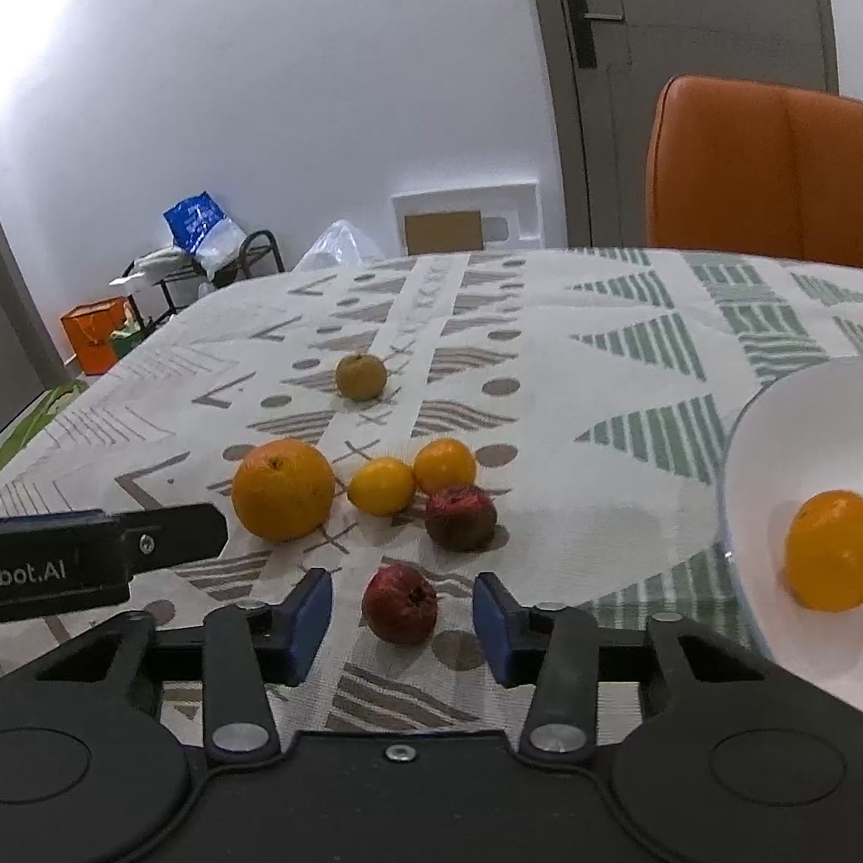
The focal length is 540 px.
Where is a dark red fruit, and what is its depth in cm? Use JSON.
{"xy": [399, 606], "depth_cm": 16.0}
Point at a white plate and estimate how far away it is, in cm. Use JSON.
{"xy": [854, 423], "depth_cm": 16.5}
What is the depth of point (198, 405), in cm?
32.0
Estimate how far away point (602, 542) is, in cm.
18.1
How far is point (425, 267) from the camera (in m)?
0.43
